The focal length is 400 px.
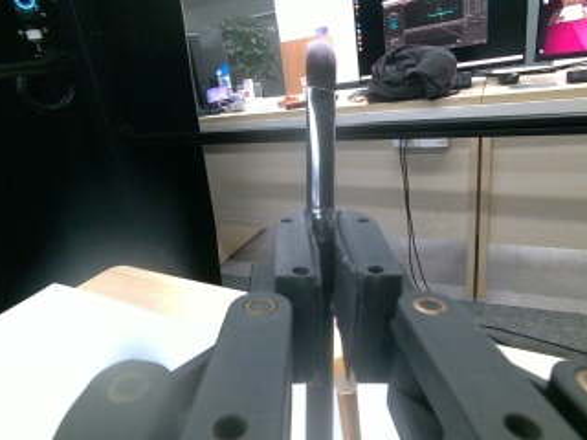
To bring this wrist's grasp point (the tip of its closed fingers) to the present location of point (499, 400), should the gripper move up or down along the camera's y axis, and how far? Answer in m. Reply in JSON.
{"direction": "down", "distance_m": 0.016}

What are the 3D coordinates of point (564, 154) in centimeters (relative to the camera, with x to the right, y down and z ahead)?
(77.7, -18.7, 115.0)

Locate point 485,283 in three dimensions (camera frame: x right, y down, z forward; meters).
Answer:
(0.699, 0.231, 1.463)

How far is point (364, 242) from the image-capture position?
89mm

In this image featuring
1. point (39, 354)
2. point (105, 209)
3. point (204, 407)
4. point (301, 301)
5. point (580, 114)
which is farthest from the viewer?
point (105, 209)

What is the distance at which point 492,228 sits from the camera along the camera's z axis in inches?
52.87

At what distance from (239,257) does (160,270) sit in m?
0.56

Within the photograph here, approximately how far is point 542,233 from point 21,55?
5.904 feet

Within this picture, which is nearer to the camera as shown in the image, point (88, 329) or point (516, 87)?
point (88, 329)

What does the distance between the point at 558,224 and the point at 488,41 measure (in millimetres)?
681

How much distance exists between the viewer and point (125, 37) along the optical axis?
131.5cm

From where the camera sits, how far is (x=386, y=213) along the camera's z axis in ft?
4.89

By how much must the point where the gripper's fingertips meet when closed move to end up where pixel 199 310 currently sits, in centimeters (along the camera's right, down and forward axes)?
(-12.6, 10.8, 38.8)

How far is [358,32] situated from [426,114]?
84.5cm

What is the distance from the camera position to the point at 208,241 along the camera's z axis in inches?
57.43

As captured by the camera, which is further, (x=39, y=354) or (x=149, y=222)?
(x=149, y=222)

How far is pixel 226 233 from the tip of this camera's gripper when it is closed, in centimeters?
197.9

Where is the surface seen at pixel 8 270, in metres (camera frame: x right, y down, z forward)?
(-0.906, 0.160, 1.243)

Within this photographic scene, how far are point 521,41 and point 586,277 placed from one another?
2.846 feet

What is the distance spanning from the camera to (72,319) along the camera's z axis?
1.575 ft

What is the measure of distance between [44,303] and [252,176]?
1219mm

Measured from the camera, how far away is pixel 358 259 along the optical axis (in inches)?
3.23

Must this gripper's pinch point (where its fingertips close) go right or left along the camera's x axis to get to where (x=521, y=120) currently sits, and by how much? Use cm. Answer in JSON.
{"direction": "right", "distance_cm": 46.9}

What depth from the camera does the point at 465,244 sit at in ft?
5.09

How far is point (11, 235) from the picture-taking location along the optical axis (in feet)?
4.12

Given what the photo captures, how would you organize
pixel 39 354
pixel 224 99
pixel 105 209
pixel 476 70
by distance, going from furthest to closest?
pixel 224 99 → pixel 105 209 → pixel 476 70 → pixel 39 354

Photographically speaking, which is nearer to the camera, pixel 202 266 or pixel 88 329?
pixel 88 329
